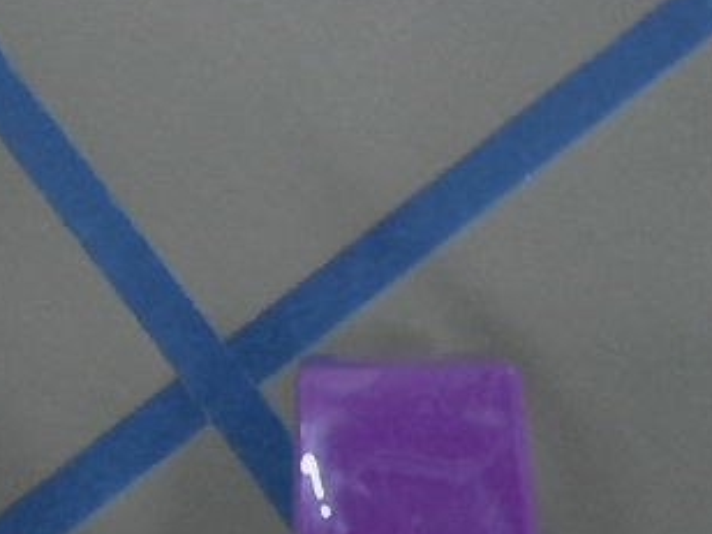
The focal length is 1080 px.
Tell me if pixel (172, 283) is beyond 40 centimeters from the camera. Yes or no?
no
Tell me if pixel (137, 114) is beyond 9 centimeters from the camera. Yes or no?
yes
Tell me if pixel (683, 350) is beyond 10 centimeters from the camera. Yes or no?
yes
Tell me if pixel (475, 433) is beyond 25 centimeters from the camera. Yes or no?
no
Tell me if pixel (514, 297) is beyond 40 centimeters from the camera. Yes or no?
no
